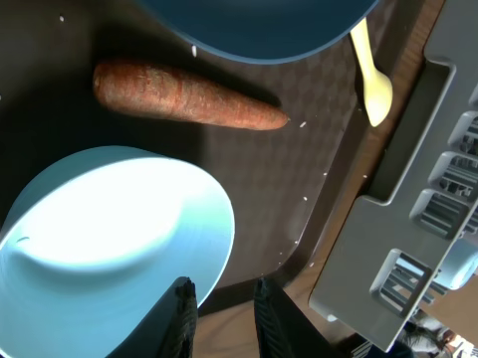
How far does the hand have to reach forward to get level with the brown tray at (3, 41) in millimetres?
That'd be 66 mm.

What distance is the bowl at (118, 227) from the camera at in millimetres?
191 mm from the camera.

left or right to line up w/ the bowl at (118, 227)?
Easy: left.

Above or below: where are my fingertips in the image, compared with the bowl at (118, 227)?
The fingertips appear below the bowl at (118, 227) in the image.

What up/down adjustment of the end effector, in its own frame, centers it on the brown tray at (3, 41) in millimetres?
I'd say 66 mm up.

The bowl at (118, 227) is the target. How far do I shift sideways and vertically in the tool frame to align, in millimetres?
Move the gripper 60 mm left and 37 mm down.

